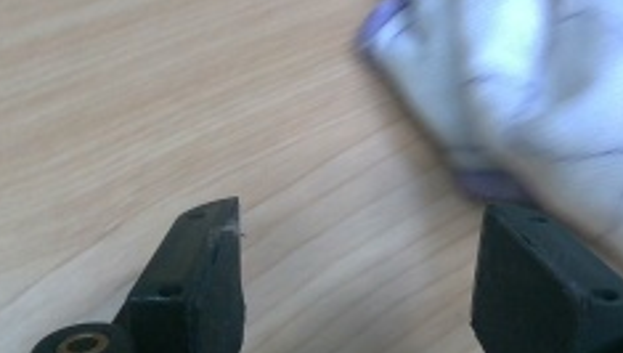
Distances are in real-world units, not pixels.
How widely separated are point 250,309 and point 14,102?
85 millimetres

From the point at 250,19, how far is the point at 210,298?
111 millimetres

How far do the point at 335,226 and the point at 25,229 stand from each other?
0.235ft

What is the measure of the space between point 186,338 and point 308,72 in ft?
0.339

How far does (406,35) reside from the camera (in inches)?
6.24

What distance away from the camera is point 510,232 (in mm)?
89

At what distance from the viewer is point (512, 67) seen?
130mm

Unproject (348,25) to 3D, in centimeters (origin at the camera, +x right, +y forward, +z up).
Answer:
(1.1, 17.1, 4.4)

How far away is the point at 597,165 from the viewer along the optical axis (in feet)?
0.391

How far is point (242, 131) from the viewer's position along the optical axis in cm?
14.9

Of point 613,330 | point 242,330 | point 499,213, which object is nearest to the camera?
point 613,330

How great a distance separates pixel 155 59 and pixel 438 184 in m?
0.084

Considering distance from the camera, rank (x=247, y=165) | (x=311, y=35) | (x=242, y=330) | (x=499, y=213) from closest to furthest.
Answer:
(x=499, y=213) → (x=242, y=330) → (x=247, y=165) → (x=311, y=35)

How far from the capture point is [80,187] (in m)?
0.137

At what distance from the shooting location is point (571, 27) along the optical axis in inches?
5.26

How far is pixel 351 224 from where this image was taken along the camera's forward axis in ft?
0.445

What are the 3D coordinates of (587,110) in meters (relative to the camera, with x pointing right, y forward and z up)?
(0.057, 0.120, 0.013)

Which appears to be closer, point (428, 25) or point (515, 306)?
point (515, 306)

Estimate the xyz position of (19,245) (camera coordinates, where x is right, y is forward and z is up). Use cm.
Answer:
(-6.6, 12.8, -1.6)

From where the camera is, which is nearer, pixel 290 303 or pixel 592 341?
pixel 592 341

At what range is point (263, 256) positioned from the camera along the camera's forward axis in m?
0.130

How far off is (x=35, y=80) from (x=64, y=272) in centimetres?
5.8

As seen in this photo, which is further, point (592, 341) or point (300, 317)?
point (300, 317)
